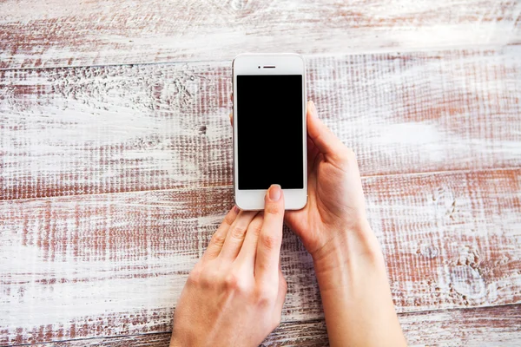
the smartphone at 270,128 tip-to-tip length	0.122 m
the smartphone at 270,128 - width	0.056 m
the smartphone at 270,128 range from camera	0.392 m
